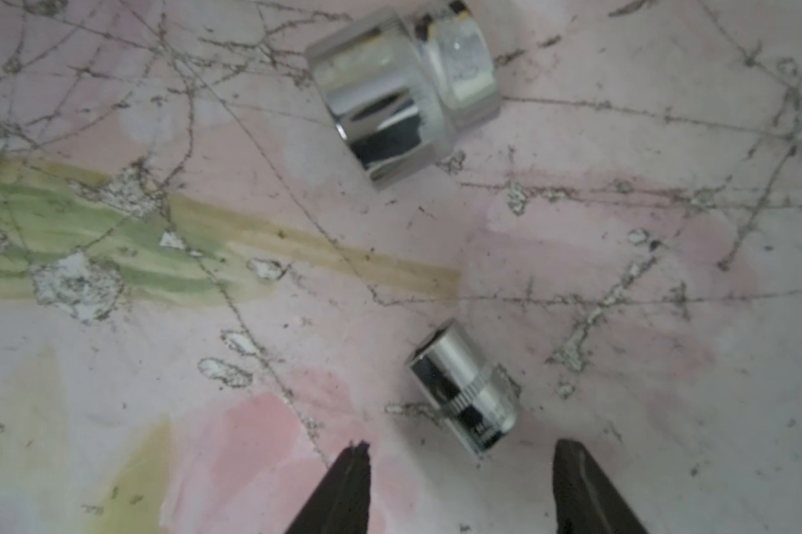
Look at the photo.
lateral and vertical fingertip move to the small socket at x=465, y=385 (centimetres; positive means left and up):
-0.1, +1.4
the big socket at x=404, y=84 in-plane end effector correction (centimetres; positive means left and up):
+1.1, +7.4
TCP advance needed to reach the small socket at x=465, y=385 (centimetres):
0.9
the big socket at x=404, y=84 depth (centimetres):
8.1
